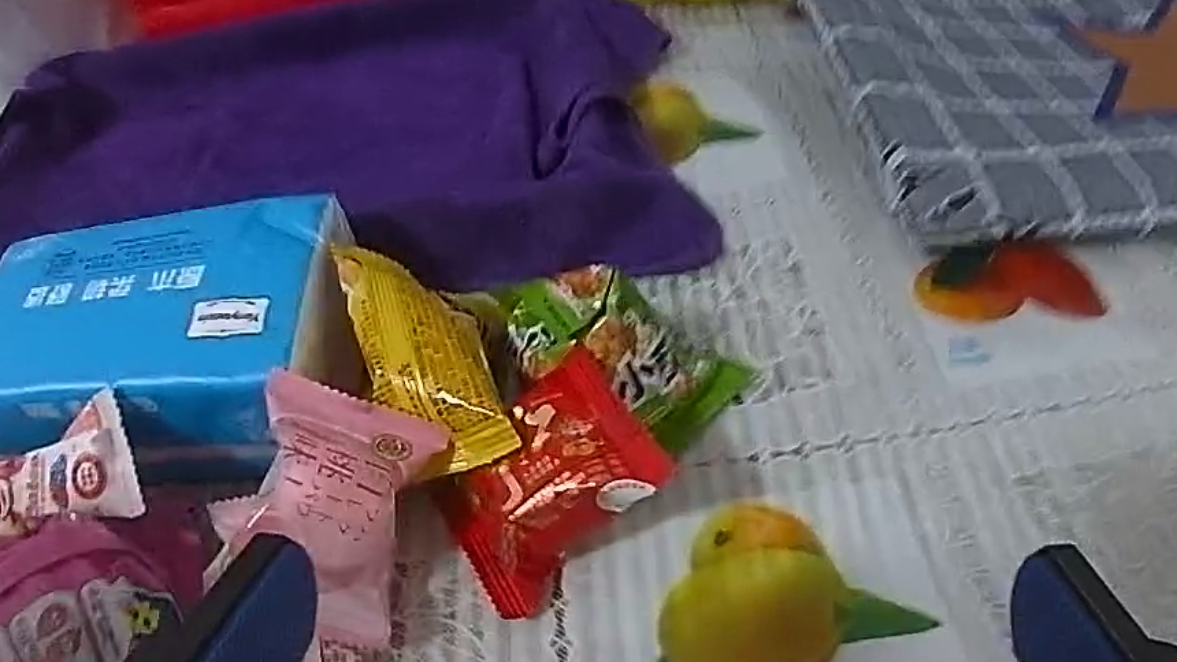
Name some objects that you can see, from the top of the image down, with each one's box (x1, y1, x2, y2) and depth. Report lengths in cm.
- yellow snack packet: [333, 246, 521, 476], 23.5 cm
- green snack packet: [495, 265, 757, 455], 26.4 cm
- red snack packet: [442, 347, 675, 620], 22.1 cm
- pink snack packet: [222, 368, 453, 650], 21.0 cm

